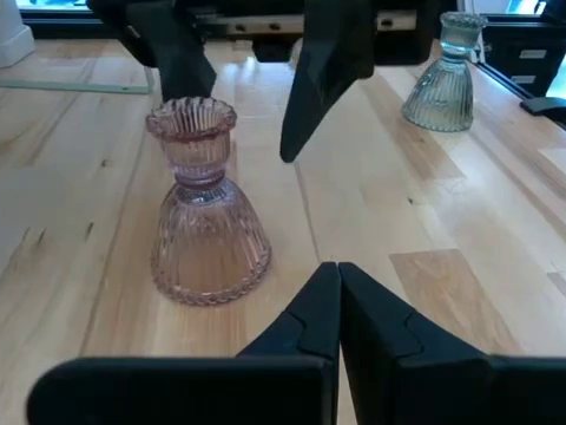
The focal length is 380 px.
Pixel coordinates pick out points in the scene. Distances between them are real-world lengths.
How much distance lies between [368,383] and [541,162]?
0.33m

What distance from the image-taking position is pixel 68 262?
22.6cm

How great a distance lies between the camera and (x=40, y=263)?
0.740ft

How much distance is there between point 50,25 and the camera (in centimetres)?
54.0

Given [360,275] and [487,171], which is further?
[487,171]

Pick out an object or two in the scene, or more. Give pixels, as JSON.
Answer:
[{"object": "green glass holder", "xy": [442, 87]}]

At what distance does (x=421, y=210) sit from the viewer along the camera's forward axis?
10.36 inches

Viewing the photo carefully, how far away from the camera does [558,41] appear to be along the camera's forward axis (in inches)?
23.58

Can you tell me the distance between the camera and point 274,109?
15.11 inches

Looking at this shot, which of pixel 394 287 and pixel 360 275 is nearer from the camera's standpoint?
pixel 360 275

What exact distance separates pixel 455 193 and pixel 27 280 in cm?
28.2

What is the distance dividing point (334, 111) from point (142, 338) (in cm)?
28.2

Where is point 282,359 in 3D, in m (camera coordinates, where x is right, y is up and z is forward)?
(0.000, -0.014, 0.036)

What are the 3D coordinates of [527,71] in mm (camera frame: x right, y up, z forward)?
(415, 239, 621)

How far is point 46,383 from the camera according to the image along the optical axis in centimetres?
3.6

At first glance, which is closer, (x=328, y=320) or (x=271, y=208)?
(x=328, y=320)

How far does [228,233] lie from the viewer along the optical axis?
200mm

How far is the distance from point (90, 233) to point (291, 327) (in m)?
0.22
